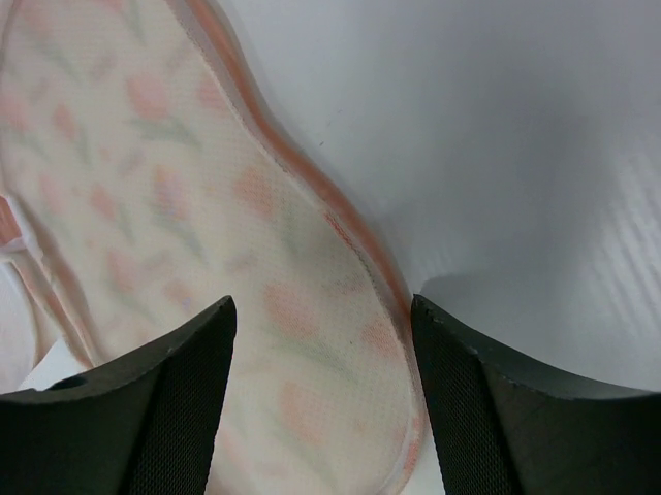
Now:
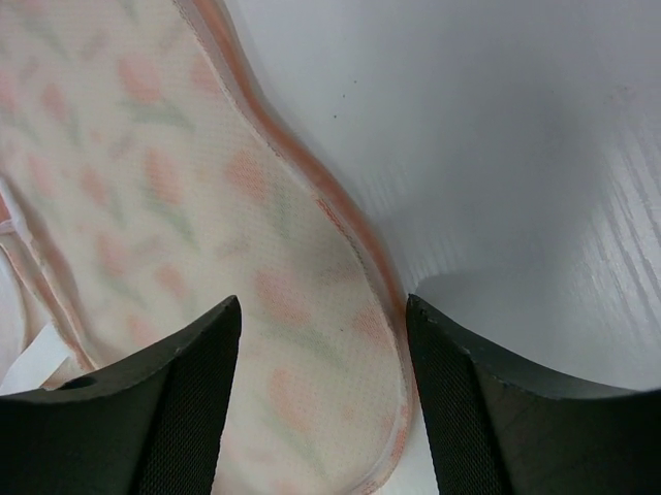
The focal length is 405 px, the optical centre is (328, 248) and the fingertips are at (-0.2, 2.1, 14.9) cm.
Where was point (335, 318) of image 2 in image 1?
[344, 330]
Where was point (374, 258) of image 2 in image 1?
[382, 270]
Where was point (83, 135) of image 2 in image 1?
[92, 153]
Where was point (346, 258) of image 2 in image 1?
[354, 271]
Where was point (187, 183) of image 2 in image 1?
[195, 199]
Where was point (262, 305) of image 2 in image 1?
[272, 319]
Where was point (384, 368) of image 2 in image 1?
[394, 380]
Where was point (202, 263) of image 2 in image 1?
[211, 277]
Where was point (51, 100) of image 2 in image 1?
[61, 120]
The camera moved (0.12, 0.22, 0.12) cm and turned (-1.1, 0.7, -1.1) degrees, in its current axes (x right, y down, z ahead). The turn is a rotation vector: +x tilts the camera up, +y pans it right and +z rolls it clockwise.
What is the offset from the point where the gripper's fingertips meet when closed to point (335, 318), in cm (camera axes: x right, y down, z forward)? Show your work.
Same point in image 1: (344, 330)
Lens distortion: small
Without the rotation = (344, 330) rotated by (1.1, -0.7, 1.1) degrees = (338, 322)
Shift in y = 322 - 318 = 4 px, too small to triangulate
Estimated depth ≈ 16.7 cm
Right of the camera = (x - centre x) * depth / focal length = (335 - 328) * 16.7 / 405 = 0.3 cm
Down from the camera = (y - centre y) * depth / focal length = (318 - 248) * 16.7 / 405 = 2.9 cm
Offset = (right, down, depth) - fingertips = (0.3, 2.9, 16.7) - (-0.2, 2.1, 14.9) = (0.5, 0.8, 1.8) cm
Between the fingers? no
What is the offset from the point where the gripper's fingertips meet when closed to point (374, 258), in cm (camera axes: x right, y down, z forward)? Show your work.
Same point in image 1: (382, 270)
Lens distortion: small
Without the rotation = (382, 270) rotated by (1.1, -0.7, 1.1) degrees = (377, 263)
Shift in y = 263 - 258 = 5 px, too small to triangulate
Estimated depth ≈ 15.2 cm
Right of the camera = (x - centre x) * depth / focal length = (374 - 328) * 15.2 / 405 = 1.7 cm
Down from the camera = (y - centre y) * depth / focal length = (258 - 248) * 15.2 / 405 = 0.4 cm
Offset = (right, down, depth) - fingertips = (1.7, 0.4, 15.2) - (-0.2, 2.1, 14.9) = (1.9, -1.7, 0.3) cm
Between the fingers? maybe
